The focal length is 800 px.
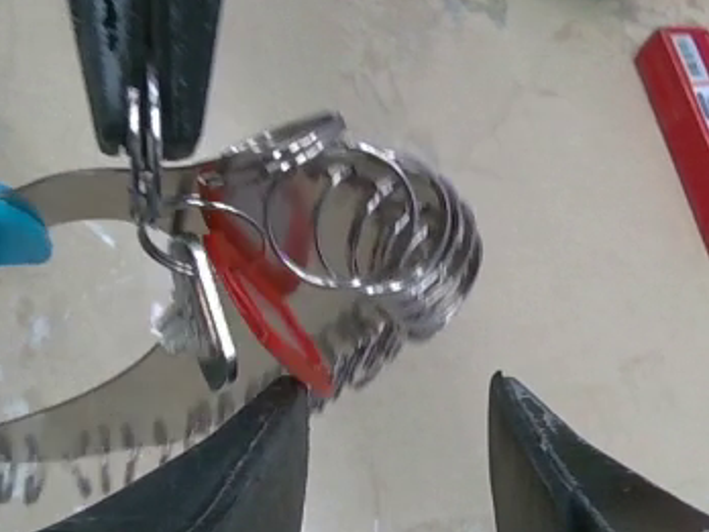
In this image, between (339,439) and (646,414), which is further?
(646,414)

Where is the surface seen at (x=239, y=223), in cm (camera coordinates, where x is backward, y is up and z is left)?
(-12.1, 0.6, 1.7)

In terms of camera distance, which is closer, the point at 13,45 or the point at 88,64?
the point at 88,64

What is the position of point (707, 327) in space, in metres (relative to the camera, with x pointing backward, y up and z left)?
(-0.575, -0.045, -0.261)

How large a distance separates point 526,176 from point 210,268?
19.58 inches

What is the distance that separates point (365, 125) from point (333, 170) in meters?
0.463

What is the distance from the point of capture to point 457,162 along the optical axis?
0.584m

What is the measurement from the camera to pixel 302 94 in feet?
1.895

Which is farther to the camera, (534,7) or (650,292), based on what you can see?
(534,7)

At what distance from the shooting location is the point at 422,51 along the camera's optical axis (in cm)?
61.6

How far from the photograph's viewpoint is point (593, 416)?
1.729 ft

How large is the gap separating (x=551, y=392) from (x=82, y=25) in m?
0.471

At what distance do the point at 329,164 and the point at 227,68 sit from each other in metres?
0.474

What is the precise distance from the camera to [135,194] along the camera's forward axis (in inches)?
4.55

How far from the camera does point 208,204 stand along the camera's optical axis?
115 millimetres

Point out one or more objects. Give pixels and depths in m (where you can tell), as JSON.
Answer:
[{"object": "keys", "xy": [377, 253], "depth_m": 0.135}, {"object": "keyring", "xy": [210, 329]}, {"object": "red-headed key", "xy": [255, 294], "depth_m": 0.129}]

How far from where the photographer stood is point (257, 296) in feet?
0.423

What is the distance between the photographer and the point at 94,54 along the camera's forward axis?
102mm
